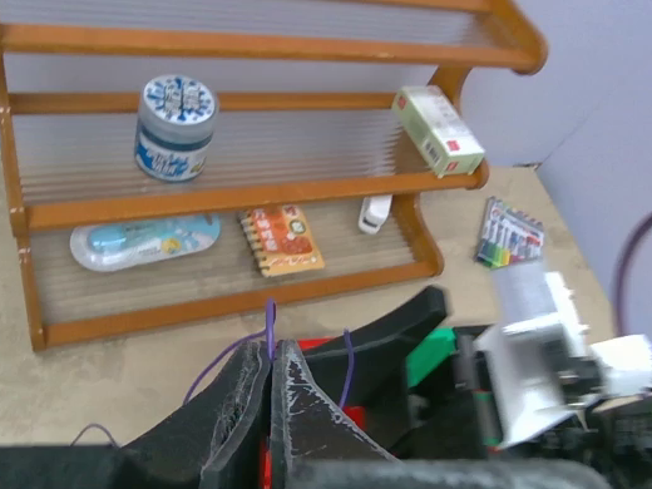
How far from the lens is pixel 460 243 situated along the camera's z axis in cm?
79.7

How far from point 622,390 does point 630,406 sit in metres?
0.052

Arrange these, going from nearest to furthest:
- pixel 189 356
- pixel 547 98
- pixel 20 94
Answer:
pixel 20 94, pixel 189 356, pixel 547 98

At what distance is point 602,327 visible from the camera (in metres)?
0.809

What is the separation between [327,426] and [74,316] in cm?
51.7

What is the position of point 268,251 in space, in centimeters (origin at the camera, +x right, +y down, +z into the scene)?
(-6.7, 0.8, 62.7)

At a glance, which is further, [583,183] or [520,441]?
[583,183]

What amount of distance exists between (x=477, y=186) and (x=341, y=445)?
1.935ft

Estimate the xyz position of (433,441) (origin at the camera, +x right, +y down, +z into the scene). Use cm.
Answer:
(5.2, 9.6, 26.2)

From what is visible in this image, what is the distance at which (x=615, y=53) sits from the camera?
79.4 centimetres

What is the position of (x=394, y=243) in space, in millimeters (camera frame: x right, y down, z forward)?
(92, 0, 745)

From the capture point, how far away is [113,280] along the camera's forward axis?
56.8cm

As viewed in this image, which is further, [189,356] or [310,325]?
[310,325]

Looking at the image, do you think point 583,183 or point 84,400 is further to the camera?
point 583,183

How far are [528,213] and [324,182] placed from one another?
0.485 m

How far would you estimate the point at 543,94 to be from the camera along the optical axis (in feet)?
2.718

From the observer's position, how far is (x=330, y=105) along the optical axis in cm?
61.2

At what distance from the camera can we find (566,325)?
0.214 metres

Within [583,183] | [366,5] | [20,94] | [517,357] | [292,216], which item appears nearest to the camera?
[517,357]

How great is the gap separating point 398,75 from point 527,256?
13.56 inches

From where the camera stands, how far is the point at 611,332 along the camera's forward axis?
811 millimetres

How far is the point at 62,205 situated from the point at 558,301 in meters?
0.370

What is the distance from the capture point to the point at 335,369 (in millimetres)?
303
